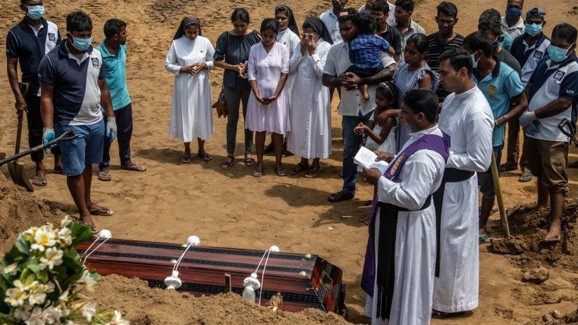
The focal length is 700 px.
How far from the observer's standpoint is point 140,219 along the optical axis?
7.29 meters

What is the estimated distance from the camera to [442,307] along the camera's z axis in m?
5.33

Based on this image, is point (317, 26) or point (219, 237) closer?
point (219, 237)

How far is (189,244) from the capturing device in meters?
5.14

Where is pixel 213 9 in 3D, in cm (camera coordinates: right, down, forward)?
(-162, -330, 1501)

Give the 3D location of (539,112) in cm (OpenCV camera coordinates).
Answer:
(234, -47, 653)

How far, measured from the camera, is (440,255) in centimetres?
522

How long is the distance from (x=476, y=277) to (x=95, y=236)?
3.01m

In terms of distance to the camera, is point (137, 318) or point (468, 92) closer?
point (137, 318)

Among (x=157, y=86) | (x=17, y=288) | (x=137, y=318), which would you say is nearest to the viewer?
(x=17, y=288)

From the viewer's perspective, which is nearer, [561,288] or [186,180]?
[561,288]

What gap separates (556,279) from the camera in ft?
19.7

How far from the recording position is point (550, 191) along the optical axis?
6.58 m

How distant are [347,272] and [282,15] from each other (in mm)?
3759

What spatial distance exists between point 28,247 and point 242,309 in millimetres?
1444

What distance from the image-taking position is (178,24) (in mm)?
14602

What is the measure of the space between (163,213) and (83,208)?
3.25 ft

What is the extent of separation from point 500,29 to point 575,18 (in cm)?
716

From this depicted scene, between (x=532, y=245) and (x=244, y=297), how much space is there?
3.35 meters

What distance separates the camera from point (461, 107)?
5246mm

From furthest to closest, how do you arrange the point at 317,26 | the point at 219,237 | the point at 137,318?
the point at 317,26, the point at 219,237, the point at 137,318

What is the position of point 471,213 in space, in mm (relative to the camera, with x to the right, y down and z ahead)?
(1369, 383, 5242)

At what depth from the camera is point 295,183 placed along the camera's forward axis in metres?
8.44
